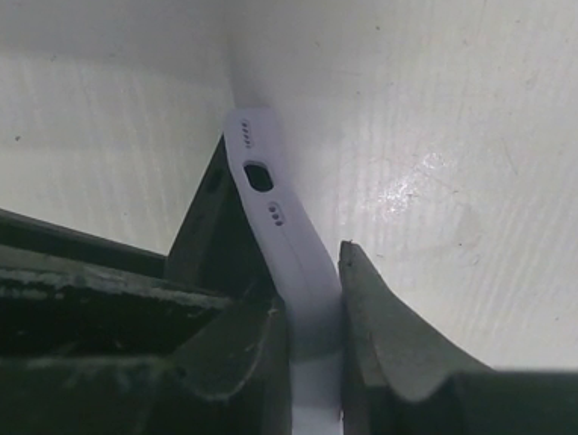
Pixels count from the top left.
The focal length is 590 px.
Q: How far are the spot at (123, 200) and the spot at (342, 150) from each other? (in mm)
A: approx 67mm
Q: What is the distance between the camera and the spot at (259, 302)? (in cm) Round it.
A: Its depth is about 10cm.
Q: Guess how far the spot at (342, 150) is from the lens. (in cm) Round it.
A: Estimated at 17cm.
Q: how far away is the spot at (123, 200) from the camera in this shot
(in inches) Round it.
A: 7in from the camera.
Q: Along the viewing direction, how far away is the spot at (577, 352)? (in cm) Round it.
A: Maybe 23cm.
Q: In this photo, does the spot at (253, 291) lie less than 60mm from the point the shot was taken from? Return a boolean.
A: false
